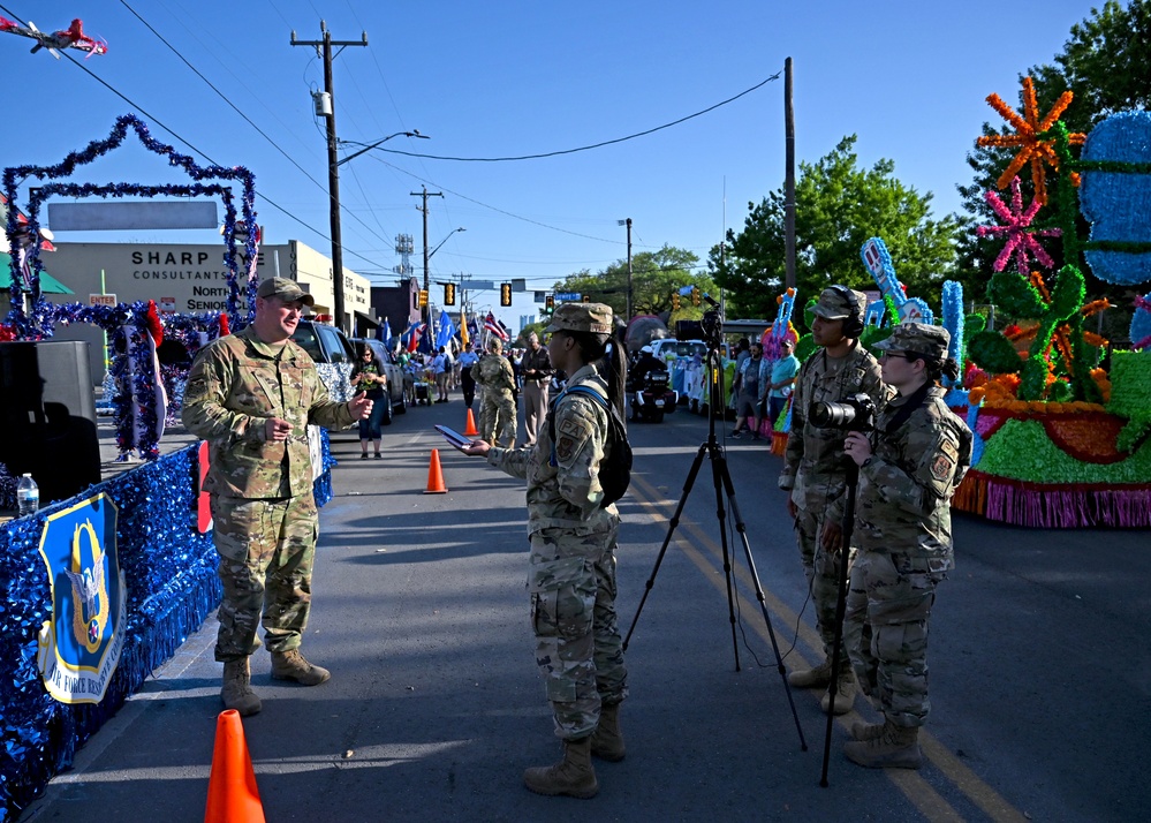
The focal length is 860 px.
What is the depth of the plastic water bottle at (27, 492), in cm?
426.6
